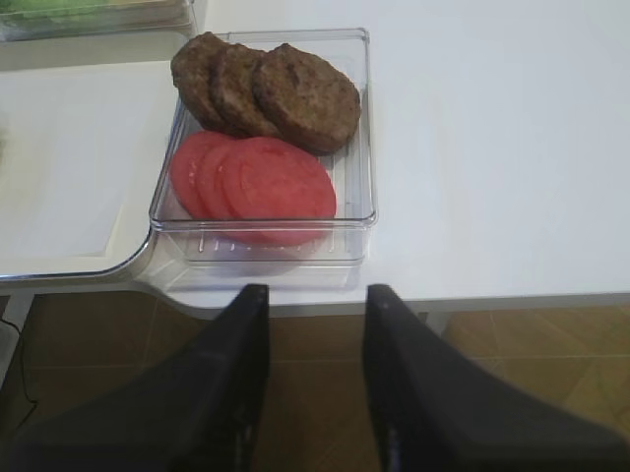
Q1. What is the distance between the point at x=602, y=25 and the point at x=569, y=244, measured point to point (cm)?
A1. 25.5

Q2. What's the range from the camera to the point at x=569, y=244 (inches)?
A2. 12.8

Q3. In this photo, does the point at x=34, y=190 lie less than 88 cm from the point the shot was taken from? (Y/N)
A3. Y.

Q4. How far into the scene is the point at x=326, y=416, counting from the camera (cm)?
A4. 100.9

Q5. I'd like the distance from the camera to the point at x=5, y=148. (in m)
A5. 0.394

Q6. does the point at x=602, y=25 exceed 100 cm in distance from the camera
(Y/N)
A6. N.

